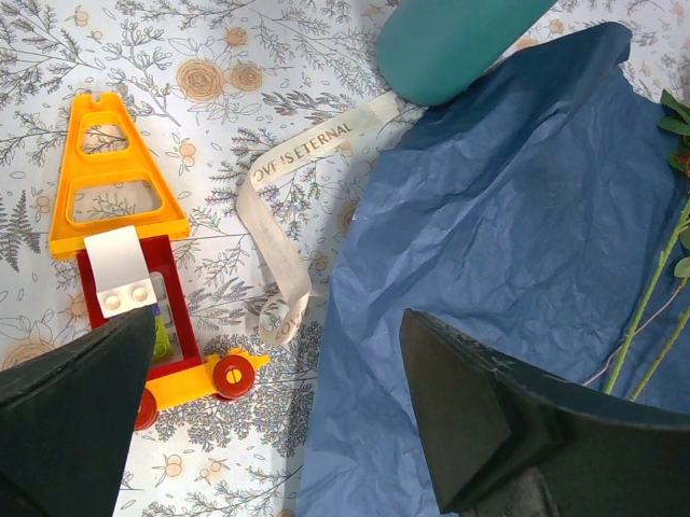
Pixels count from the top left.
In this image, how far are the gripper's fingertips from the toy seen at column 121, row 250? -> 17.5 centimeters
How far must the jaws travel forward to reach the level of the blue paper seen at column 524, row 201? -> 23.3 centimeters
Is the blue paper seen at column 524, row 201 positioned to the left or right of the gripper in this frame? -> Right
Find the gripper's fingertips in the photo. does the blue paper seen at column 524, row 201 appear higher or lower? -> Higher
